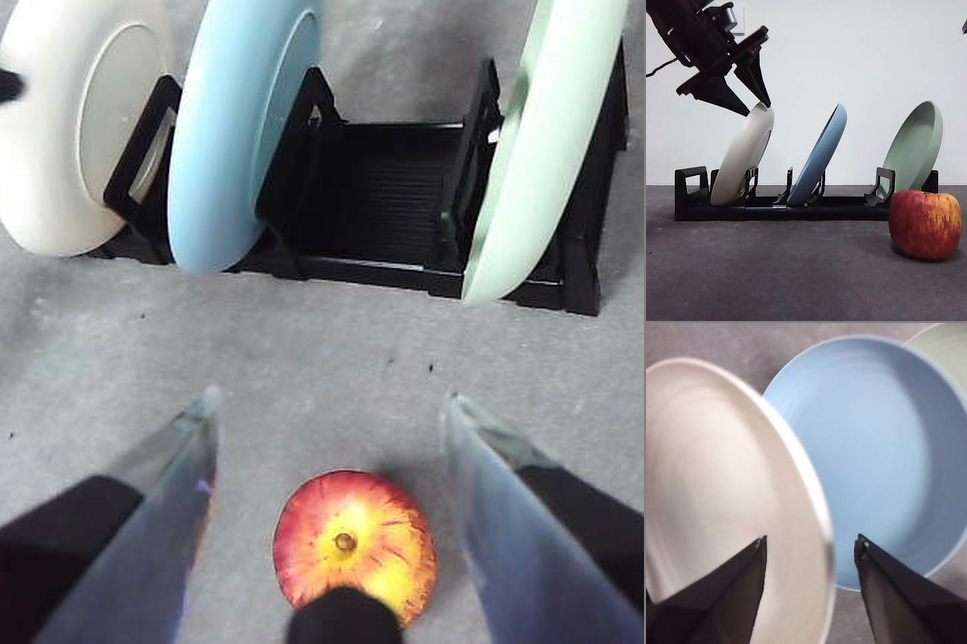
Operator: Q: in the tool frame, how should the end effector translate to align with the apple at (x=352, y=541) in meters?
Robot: right: 0.009m, then down: 0.139m
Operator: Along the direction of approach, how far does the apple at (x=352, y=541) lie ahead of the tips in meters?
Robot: around 0.118m
